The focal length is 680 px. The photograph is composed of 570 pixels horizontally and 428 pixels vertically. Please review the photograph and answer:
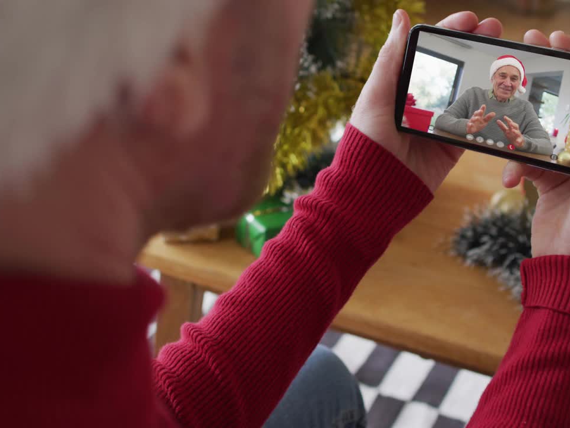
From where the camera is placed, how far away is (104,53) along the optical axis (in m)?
0.24

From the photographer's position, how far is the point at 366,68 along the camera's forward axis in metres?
0.93

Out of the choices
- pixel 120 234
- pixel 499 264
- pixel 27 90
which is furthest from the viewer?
pixel 499 264

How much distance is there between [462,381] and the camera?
1.22m

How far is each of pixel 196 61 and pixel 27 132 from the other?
0.07 metres

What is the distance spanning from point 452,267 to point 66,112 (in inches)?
28.4

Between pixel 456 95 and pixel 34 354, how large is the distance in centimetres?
49

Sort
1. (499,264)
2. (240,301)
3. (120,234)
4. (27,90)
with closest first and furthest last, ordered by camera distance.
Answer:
1. (27,90)
2. (120,234)
3. (240,301)
4. (499,264)

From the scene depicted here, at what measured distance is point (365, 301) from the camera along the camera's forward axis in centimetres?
83

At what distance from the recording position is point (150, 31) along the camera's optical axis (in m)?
0.24

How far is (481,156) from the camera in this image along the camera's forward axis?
1.14m

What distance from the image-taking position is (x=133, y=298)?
31 centimetres

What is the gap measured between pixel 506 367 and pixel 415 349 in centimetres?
21

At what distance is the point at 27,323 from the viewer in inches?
10.9

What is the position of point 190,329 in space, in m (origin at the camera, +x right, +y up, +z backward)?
(-0.08, -0.10, -0.61)

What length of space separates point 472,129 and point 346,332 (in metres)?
0.32

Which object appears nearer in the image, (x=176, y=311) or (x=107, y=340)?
(x=107, y=340)

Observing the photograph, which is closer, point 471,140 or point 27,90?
point 27,90

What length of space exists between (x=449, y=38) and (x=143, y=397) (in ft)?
1.54

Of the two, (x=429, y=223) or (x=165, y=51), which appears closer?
(x=165, y=51)

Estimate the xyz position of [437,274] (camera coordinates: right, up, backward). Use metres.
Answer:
(0.20, -0.08, -0.88)

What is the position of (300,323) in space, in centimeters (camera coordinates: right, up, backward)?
(1, -10, -62)

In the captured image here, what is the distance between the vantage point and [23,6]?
0.75 ft
